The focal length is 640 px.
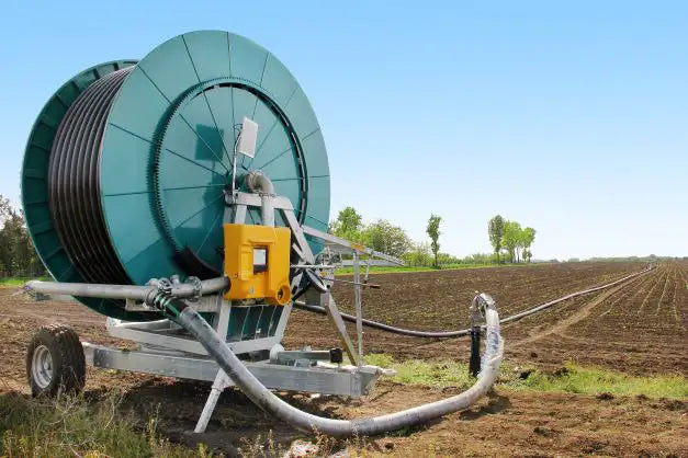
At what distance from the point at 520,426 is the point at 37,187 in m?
5.89

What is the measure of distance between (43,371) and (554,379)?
661cm

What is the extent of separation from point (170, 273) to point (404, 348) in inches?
248

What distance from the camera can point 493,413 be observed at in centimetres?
680

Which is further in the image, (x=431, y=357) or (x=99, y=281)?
(x=431, y=357)

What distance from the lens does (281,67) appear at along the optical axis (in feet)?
26.9

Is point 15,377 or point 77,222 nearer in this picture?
point 77,222

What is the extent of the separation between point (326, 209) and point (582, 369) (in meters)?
4.53

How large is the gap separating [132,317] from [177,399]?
1131 mm

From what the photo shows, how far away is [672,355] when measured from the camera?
38.8ft

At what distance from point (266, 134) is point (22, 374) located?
506cm

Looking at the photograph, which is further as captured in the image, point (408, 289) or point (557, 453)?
point (408, 289)

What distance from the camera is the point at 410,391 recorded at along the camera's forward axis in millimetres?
7922

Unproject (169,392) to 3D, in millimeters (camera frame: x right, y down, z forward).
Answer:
(-2160, 2031, 7926)

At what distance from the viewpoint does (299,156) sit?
8.37m

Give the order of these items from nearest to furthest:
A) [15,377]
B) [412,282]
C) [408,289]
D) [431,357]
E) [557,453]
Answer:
1. [557,453]
2. [15,377]
3. [431,357]
4. [408,289]
5. [412,282]

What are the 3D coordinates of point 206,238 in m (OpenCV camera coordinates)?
(-1.49, 0.10, 6.97)

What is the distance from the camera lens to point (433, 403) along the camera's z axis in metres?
6.29

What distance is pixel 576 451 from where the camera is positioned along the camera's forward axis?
5422 millimetres

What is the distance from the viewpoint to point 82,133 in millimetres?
6820

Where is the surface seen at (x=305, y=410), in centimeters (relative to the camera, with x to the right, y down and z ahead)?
(-42, 200, 705)

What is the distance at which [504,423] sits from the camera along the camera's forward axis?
247 inches

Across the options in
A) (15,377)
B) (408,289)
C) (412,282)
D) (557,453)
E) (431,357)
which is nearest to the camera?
(557,453)
